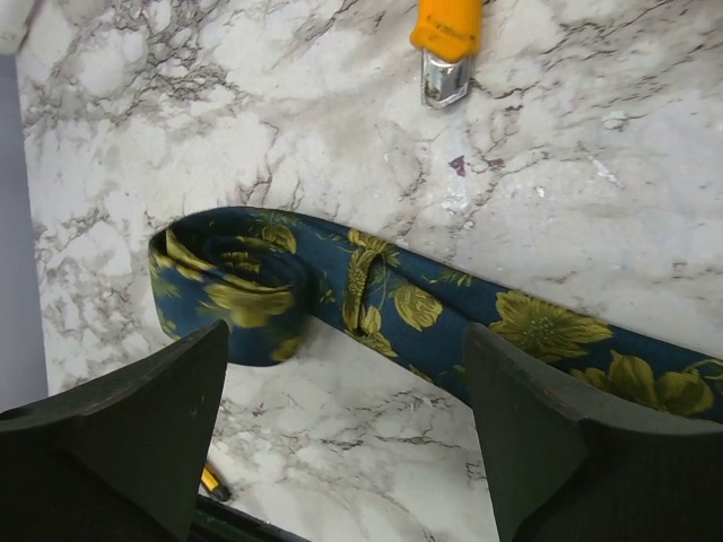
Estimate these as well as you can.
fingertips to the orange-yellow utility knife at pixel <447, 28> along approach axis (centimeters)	10.7
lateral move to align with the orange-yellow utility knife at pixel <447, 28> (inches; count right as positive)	+1.6
